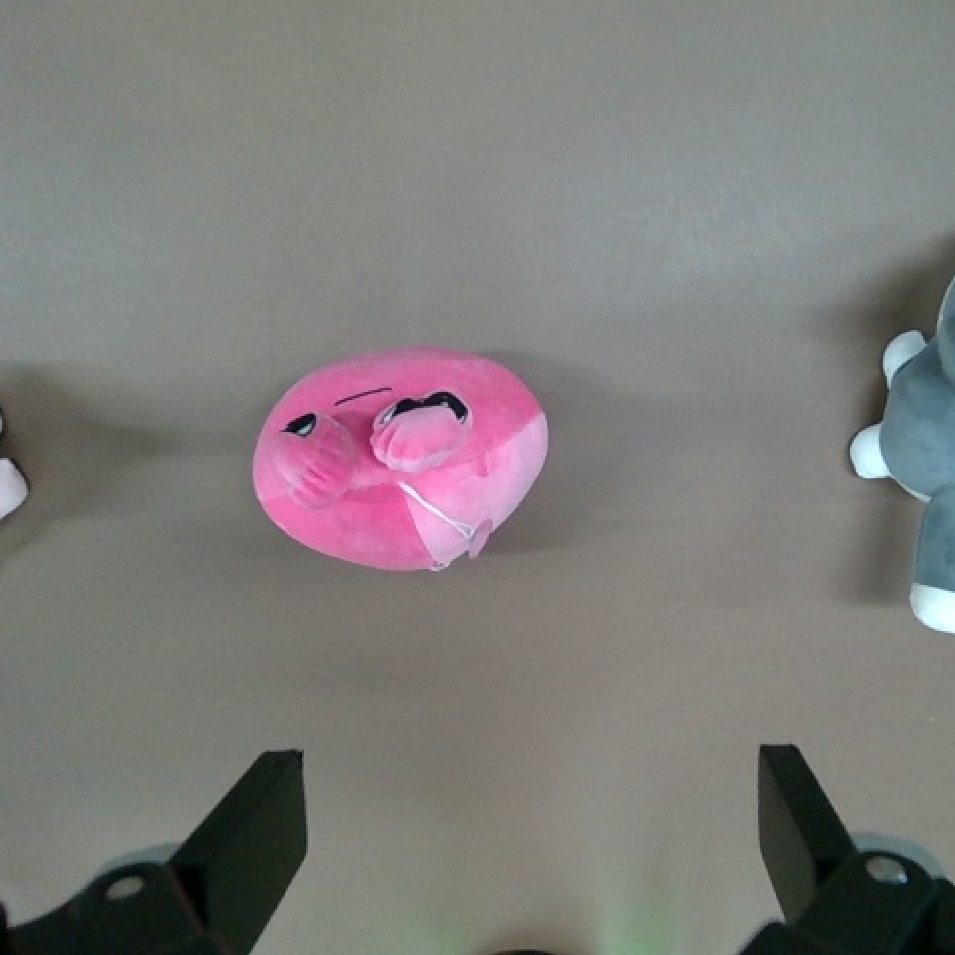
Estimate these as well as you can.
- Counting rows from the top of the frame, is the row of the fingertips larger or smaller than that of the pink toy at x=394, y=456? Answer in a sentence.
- The row number is larger for the fingertips.
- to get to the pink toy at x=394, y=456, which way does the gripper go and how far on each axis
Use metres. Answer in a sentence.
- The fingertips need to go 0.083 m to the left, 0.045 m up and 0.236 m forward.
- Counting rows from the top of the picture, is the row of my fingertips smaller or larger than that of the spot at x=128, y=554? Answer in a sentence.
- The row number is larger for the fingertips.
